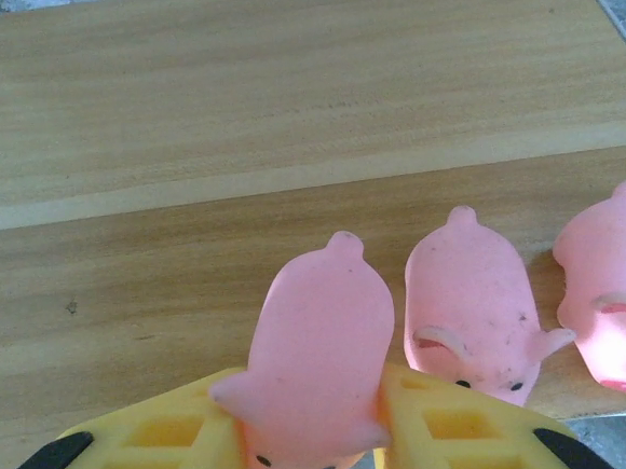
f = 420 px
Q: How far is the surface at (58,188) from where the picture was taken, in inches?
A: 5.7 inches
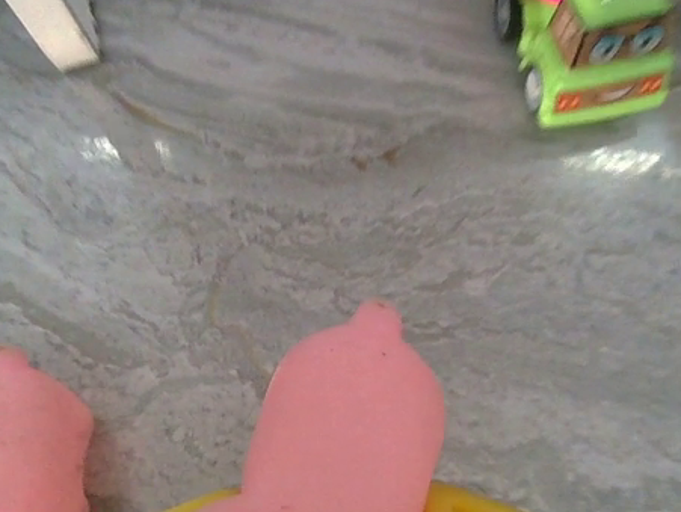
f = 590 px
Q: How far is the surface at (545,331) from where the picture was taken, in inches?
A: 5.1 inches
